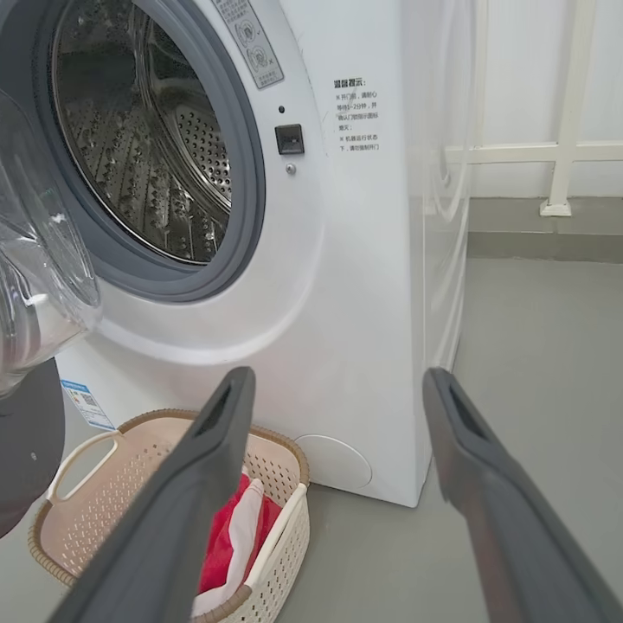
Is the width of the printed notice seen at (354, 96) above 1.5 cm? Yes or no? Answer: yes
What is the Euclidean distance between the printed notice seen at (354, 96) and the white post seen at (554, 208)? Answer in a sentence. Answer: The straight-line distance between the printed notice seen at (354, 96) and the white post seen at (554, 208) is 97 cm.
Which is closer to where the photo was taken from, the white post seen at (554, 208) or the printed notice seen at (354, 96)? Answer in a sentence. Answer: For the white post seen at (554, 208) versus the printed notice seen at (354, 96), closer to the camera is the printed notice.
